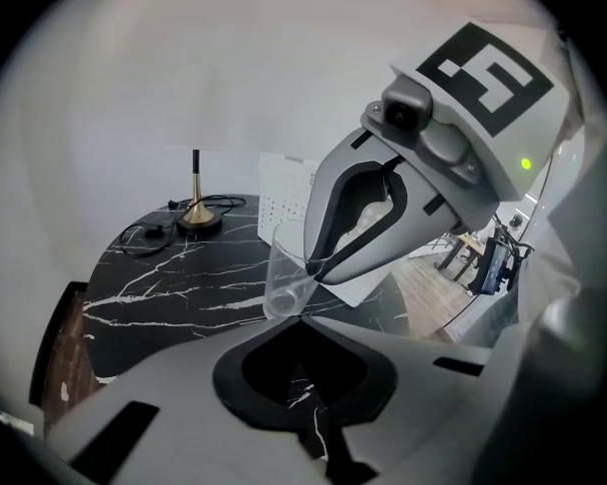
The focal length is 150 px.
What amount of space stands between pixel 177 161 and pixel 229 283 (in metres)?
0.592

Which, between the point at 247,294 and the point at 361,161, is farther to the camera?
the point at 247,294

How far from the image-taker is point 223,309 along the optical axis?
21.4 cm

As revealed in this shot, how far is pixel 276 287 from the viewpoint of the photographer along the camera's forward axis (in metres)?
0.130

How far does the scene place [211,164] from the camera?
1.731ft

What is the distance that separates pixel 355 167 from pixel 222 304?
265mm

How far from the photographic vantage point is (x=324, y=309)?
27.1 cm

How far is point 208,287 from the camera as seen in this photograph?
23.7 centimetres

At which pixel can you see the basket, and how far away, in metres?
[280,190], 0.298 metres

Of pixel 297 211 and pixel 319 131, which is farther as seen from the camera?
pixel 319 131

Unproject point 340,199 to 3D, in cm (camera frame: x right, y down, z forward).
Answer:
(3.0, -3.5, 11.8)

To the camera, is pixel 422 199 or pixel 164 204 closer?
pixel 422 199

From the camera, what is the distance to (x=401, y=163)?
99 mm

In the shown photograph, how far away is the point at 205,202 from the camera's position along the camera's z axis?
505 mm

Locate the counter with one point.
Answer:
(168, 274)

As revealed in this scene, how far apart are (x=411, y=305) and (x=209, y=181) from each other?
6.567ft

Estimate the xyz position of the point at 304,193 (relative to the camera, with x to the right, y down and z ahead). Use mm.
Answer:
(3, -89, 262)

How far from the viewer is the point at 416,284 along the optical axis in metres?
1.688

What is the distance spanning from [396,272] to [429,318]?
695 mm
